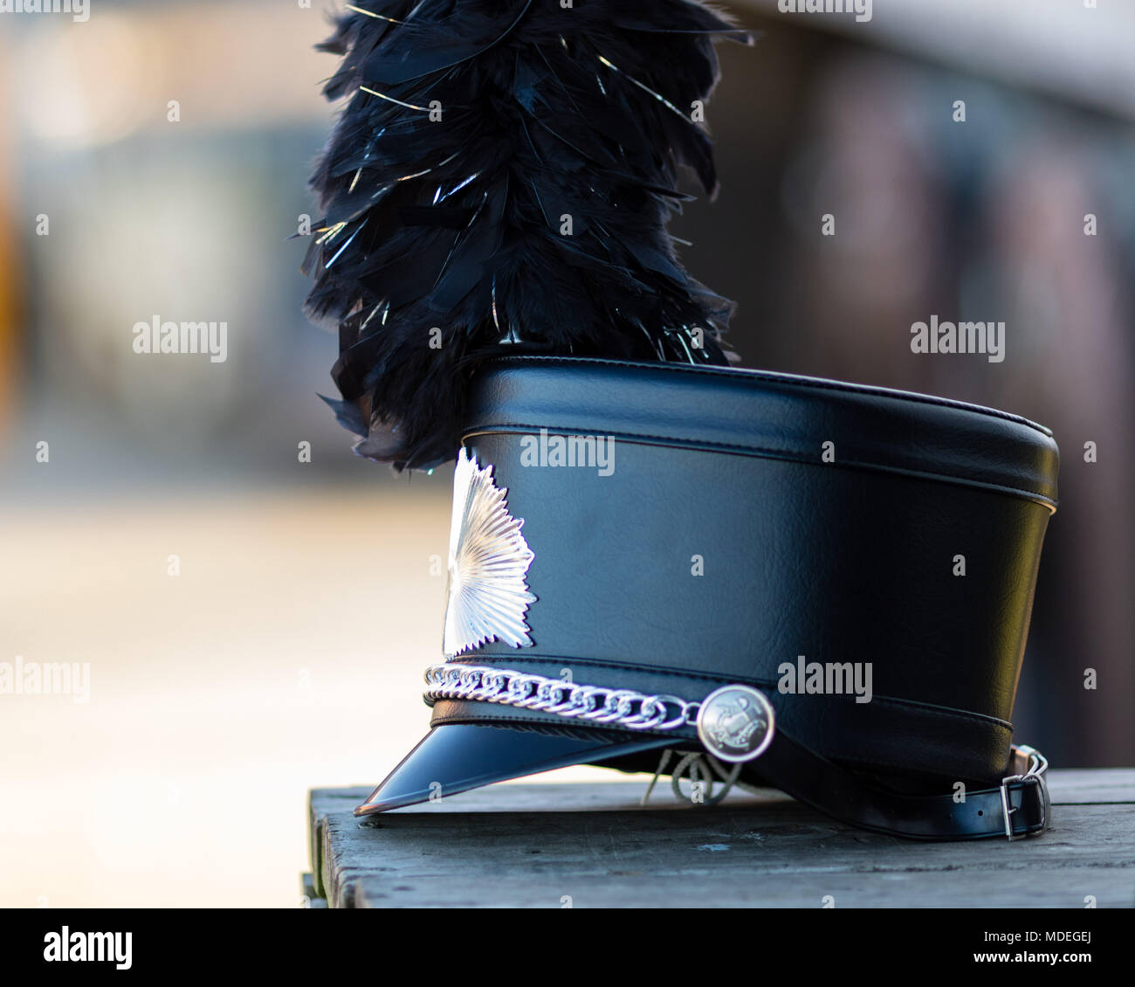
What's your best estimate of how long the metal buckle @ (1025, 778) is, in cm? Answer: It's about 3.8 centimetres long.
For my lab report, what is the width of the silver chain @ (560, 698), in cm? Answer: Probably around 1.3 centimetres.
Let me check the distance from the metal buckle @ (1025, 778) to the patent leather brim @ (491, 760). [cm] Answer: Roughly 20.4 centimetres.
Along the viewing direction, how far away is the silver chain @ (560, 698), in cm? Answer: Around 71.1 centimetres.
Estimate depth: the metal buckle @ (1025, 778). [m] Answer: Depth: 0.739 metres.
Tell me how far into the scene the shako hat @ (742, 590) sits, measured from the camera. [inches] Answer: 28.2 inches.
